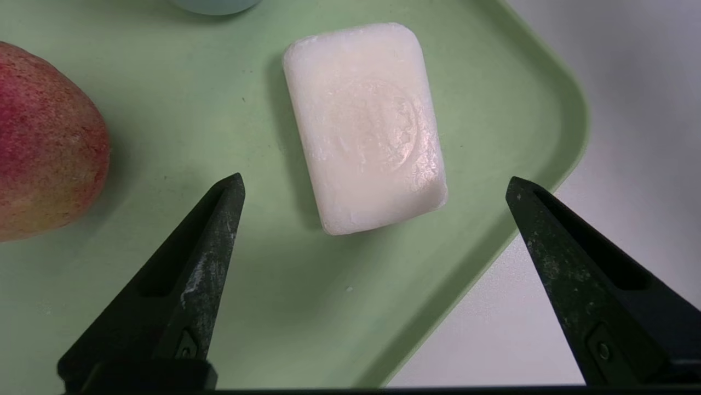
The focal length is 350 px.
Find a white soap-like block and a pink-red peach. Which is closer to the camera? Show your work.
White soap-like block: at (364, 127), depth ~ 15.0 cm
Pink-red peach: at (46, 143), depth ~ 11.9 cm
Depths: 11.9 < 15.0
Answer: pink-red peach
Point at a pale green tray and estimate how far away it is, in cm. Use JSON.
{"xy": [230, 110], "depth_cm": 17.0}
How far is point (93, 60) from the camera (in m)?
0.162
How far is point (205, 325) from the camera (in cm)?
8.7
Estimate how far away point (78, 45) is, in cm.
16.0
